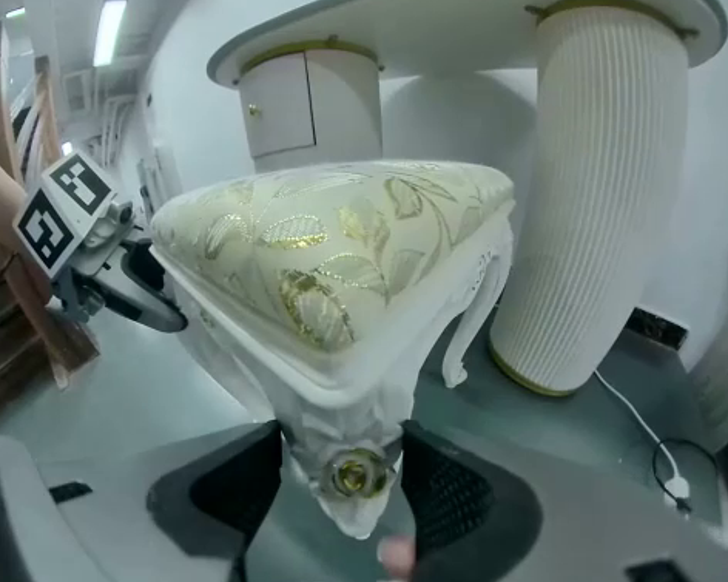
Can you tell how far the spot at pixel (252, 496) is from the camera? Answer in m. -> about 0.060 m
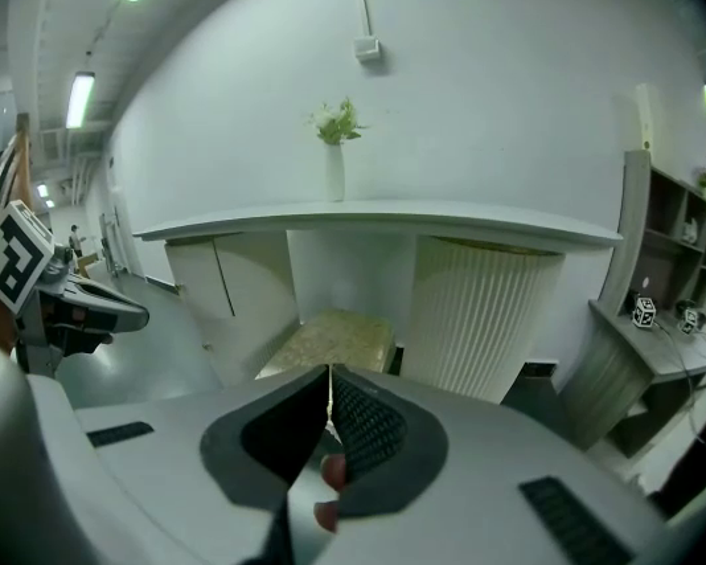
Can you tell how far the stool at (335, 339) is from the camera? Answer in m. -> about 0.519 m
